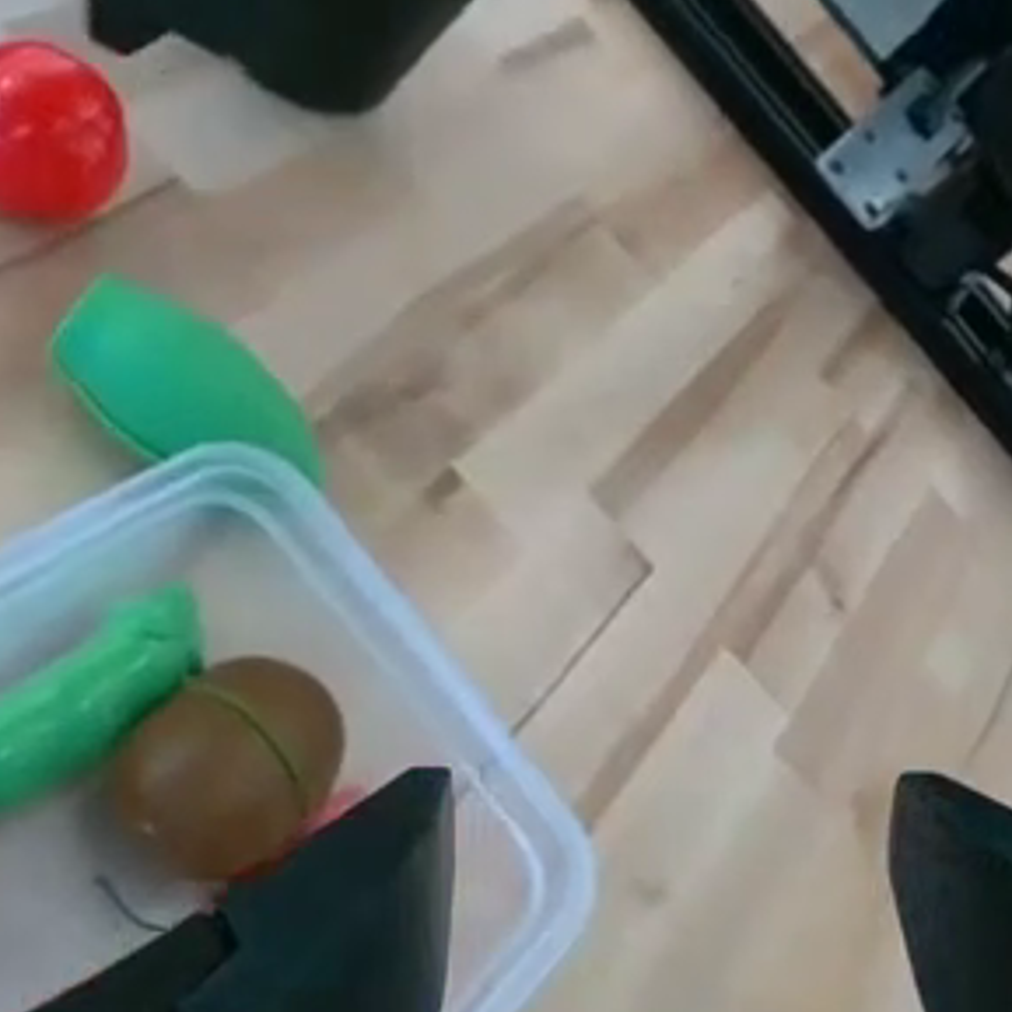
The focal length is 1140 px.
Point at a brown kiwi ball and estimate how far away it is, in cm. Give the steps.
Location: (229, 768)
Edges: (141, 848), (326, 688)
Apparent size = sqrt((326 - 141)^2 + (848 - 688)^2) = 245 px
Physical size ≈ 6.5 cm
Distance from the camera = focal length * physical size / apparent size = 1140 * 6.5 / 245 = 30.2 cm
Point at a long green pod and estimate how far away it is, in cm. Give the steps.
Location: (43, 695)
Edges: (28, 675), (87, 770)
Apparent size = sqrt((87 - 28)^2 + (770 - 675)^2) = 112 px
Physical size ≈ 2.9 cm
Distance from the camera = focal length * physical size / apparent size = 1140 * 2.9 / 112 = 29.5 cm
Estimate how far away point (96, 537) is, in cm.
34.4
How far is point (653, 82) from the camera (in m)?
0.608
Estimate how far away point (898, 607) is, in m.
0.559
